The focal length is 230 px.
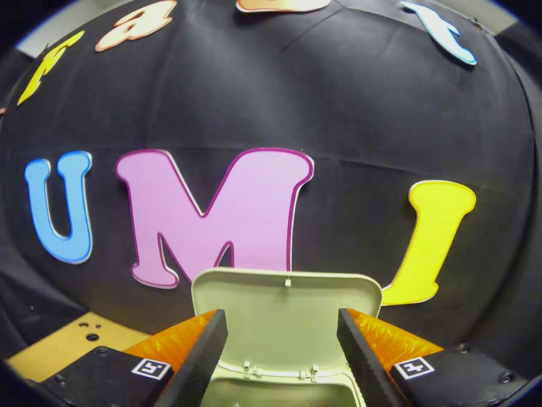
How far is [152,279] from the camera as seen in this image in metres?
0.41

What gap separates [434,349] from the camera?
64 millimetres

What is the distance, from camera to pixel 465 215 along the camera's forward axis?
316 mm

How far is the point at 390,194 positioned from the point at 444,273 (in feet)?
0.81

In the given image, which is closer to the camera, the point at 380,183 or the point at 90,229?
the point at 380,183

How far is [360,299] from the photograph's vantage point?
187 mm

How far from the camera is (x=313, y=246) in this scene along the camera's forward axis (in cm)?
36.1

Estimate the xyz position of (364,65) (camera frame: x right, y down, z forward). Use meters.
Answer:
(0.149, -0.261, 0.290)

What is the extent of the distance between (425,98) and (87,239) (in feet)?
2.45

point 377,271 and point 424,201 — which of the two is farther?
point 377,271

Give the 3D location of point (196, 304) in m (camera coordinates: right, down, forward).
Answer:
(-0.076, 0.113, 0.202)

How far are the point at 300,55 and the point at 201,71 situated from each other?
0.17m

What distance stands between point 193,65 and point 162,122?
12.9cm

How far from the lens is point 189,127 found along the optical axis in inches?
13.24

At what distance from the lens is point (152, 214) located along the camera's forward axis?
0.37 metres

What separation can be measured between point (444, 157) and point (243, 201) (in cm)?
35.0

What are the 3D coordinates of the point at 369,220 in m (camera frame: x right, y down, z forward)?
(0.158, 0.030, 0.342)

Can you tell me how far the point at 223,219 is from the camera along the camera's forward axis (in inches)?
14.14

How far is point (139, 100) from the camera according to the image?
0.33 m

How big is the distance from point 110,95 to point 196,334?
49.0 centimetres

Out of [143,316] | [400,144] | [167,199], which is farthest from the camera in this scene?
[143,316]

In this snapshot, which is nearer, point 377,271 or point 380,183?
point 380,183

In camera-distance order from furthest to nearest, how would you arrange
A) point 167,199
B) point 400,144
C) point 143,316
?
point 143,316
point 167,199
point 400,144
